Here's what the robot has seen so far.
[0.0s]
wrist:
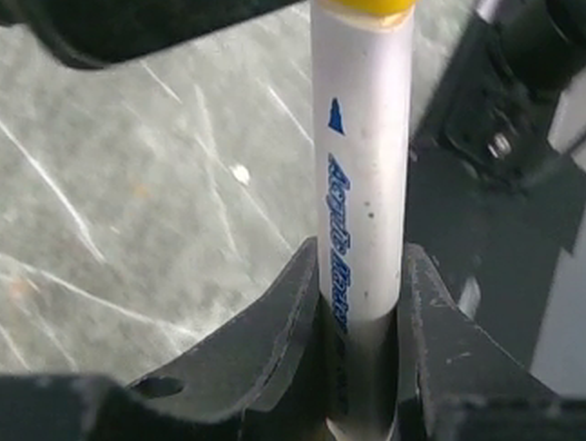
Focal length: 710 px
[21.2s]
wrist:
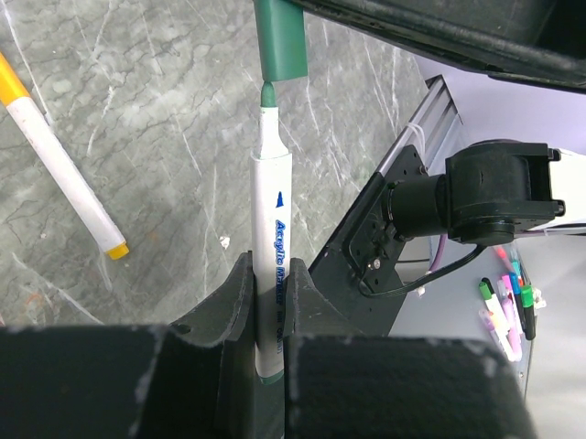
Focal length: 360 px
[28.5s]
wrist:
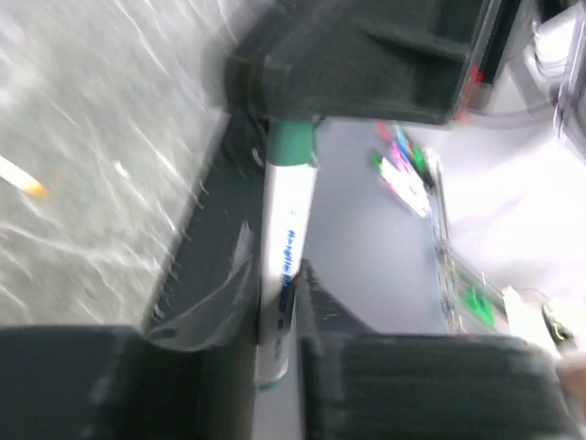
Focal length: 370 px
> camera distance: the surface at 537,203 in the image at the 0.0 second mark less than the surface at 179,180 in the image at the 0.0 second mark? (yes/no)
no
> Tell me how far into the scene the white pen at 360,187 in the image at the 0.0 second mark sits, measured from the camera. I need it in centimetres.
~9.8 cm
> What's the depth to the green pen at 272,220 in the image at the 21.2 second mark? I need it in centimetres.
~10.9 cm
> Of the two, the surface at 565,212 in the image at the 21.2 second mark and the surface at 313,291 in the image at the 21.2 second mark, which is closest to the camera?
the surface at 313,291 in the image at the 21.2 second mark
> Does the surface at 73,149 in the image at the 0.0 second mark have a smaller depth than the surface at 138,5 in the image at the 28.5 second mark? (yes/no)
yes
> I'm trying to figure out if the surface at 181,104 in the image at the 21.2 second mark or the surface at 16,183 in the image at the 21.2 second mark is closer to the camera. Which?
the surface at 16,183 in the image at the 21.2 second mark
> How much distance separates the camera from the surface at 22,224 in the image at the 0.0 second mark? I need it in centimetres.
~33.2 cm
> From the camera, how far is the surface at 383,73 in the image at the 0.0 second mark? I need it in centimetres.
~8.8 cm
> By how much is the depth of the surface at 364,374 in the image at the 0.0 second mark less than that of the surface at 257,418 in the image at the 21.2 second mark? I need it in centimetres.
13.4 cm
